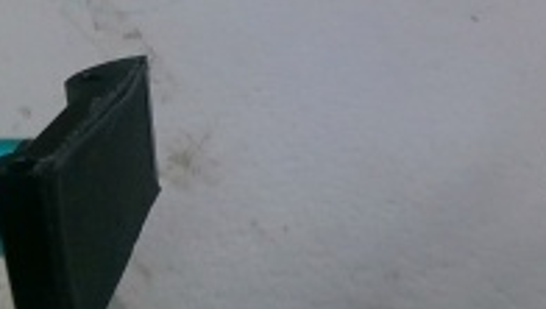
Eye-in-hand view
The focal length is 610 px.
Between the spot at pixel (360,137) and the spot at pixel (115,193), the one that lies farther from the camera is the spot at pixel (360,137).
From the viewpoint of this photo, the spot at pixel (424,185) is 16 centimeters away.
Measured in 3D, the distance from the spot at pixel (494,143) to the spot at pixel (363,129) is 4 centimeters.
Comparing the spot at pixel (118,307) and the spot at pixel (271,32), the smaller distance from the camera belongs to the spot at pixel (118,307).
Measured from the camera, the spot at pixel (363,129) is 17 centimeters away.
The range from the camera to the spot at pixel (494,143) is 16 centimeters.
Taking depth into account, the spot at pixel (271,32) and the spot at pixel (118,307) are 10 centimeters apart.
